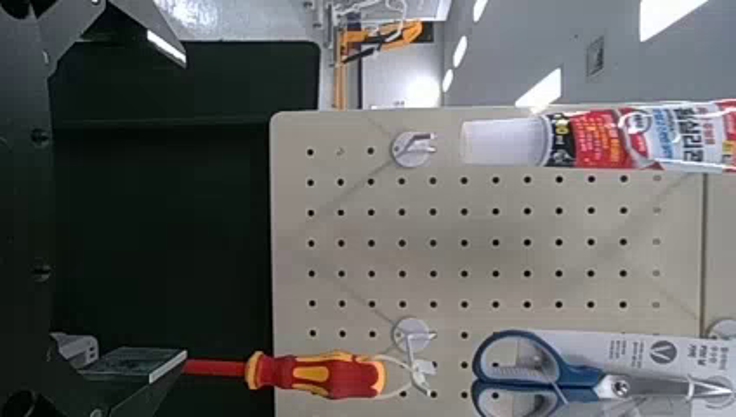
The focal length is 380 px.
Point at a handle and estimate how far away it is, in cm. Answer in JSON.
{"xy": [339, 376], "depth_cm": 26.5}
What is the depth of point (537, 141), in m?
0.247
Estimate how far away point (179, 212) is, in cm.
39.5
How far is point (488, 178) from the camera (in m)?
0.351
